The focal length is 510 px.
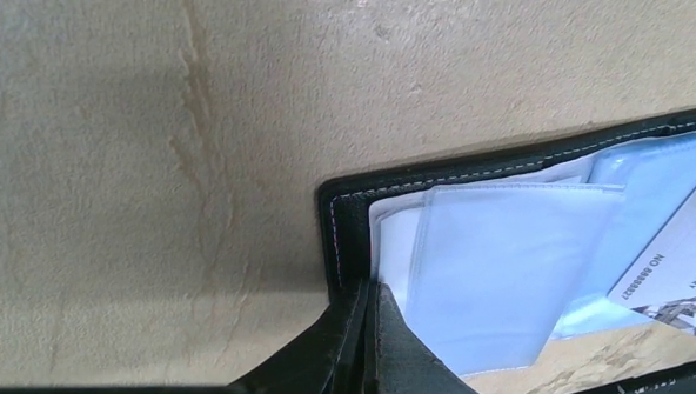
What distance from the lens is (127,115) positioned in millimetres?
99

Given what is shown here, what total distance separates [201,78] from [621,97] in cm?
10.3

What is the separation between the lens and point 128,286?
0.423ft

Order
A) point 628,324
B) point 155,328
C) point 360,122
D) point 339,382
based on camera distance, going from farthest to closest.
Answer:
point 628,324 → point 155,328 → point 360,122 → point 339,382

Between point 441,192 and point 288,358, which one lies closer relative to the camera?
point 288,358

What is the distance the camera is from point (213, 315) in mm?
145

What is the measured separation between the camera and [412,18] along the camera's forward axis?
98mm

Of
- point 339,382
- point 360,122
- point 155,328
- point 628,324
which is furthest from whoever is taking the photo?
point 628,324

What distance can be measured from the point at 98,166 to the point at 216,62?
33 millimetres

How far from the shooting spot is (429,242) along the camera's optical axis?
0.452 feet

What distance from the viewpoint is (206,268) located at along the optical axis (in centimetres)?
13.1

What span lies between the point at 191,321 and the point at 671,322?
0.179 meters

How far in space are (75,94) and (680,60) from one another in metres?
0.137

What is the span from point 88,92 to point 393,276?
0.285ft

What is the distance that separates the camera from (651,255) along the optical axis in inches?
6.53

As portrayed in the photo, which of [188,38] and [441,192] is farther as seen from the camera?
[441,192]

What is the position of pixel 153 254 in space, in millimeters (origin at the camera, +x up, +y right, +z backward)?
(-14, -46, -124)

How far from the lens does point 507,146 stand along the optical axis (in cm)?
12.8

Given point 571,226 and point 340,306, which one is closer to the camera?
point 340,306

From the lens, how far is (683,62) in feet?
0.404

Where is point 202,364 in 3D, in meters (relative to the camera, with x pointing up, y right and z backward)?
(-0.052, -0.044, -0.159)

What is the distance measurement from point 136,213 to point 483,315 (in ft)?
0.361

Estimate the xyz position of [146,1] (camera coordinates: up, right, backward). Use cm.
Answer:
(3.2, -3.3, -8.6)
